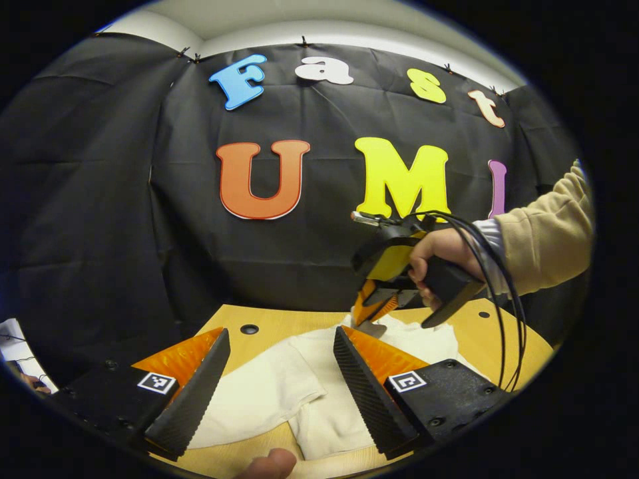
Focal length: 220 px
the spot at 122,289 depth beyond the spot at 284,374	14.2 centimetres.
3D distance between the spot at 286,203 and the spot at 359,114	43.0 centimetres.
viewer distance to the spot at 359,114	59.3 centimetres.
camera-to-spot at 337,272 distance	64.1 centimetres.
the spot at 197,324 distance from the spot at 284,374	54.0 centimetres.
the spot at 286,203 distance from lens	61.8 centimetres.
